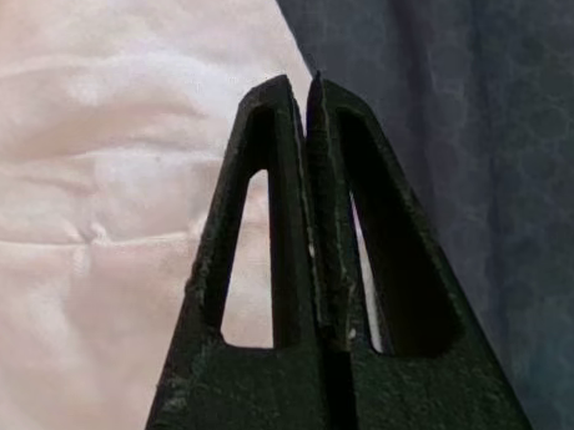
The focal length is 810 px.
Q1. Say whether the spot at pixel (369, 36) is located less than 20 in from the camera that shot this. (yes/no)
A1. yes

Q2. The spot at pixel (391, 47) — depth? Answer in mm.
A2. ~174 mm

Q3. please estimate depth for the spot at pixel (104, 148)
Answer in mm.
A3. ~190 mm

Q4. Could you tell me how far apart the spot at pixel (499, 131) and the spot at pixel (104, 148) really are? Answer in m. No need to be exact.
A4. ~0.09 m

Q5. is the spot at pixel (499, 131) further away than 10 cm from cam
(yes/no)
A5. yes

